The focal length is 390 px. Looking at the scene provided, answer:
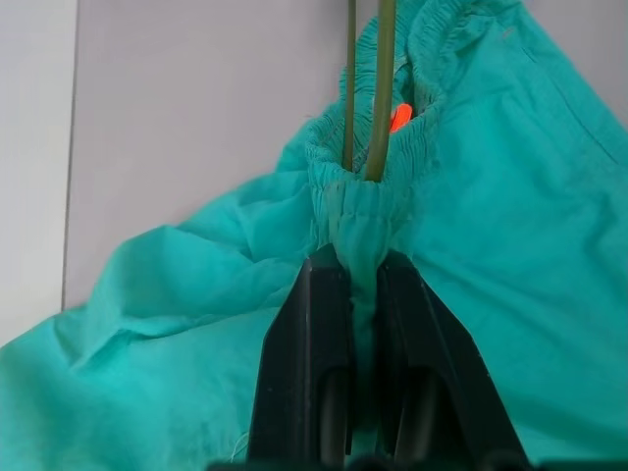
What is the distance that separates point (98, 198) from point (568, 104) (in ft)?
0.91

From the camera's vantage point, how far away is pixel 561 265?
0.18 metres

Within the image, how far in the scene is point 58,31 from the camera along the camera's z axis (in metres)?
0.29

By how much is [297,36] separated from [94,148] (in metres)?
0.15

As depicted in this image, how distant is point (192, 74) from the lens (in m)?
0.26

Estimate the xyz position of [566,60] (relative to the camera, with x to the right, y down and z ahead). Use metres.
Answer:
(0.138, -0.095, 0.206)

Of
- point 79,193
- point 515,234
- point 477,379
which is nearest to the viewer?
point 477,379

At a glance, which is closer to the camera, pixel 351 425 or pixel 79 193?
pixel 351 425

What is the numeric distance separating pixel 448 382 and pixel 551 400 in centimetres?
14.5

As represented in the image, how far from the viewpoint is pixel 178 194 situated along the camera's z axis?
0.761 feet

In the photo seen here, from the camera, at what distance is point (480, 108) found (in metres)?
0.20

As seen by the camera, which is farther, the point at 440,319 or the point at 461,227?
the point at 461,227

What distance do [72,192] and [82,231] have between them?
0.03m

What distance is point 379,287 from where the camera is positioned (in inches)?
2.82

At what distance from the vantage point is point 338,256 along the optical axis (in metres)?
0.07

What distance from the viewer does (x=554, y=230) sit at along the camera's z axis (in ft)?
0.60

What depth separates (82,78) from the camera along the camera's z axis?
27.7 centimetres

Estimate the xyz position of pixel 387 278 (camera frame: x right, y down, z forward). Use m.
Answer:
(0.014, 0.008, 0.071)

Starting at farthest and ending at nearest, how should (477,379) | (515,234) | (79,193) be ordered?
1. (79,193)
2. (515,234)
3. (477,379)

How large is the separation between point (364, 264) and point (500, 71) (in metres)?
0.18

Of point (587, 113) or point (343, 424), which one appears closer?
point (343, 424)

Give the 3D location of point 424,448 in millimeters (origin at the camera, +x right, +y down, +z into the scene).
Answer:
(18, 35, 62)
